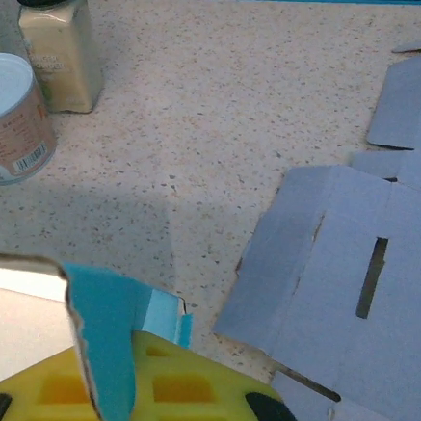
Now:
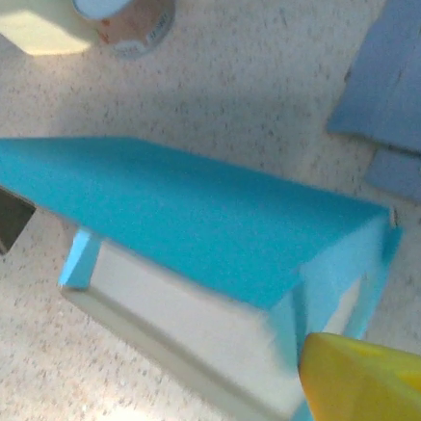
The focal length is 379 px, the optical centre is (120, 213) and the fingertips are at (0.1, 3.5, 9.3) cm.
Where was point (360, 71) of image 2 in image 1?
[252, 269]
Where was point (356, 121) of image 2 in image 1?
[251, 329]
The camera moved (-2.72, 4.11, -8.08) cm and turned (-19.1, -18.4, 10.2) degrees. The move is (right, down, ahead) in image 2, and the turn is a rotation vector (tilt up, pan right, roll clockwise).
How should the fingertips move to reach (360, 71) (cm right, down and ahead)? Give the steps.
Match in image 1: (252, 269)
Lens distortion: small
Corrected for the turn = (252, 269) rotated by (19.1, 18.4, -10.2) degrees = (414, 97)
Disparity in x = 414 − 360 = 54 px
Pixels from centre = 414 − 120 = 294 px
Depth = (focal length × move right − pixels from centre × move ahead) ÷ disparity = (379 × (-2.72) − 294 × (-8.08)) ÷ 54 = (-1030.88 − (-2375.52)) ÷ 54 = 1344.64 ÷ 54 = 24.9 cm
Right of the camera ≈ 16.0 cm
Down from the camera ≈ -9.5 cm
From the fingertips = (right, down, depth) − fingertips = (16.0, -9.5, 24.9) − (0.1, 3.5, 9.3) = (15.9, -13.0, 15.6) cm
Between the fingers? no
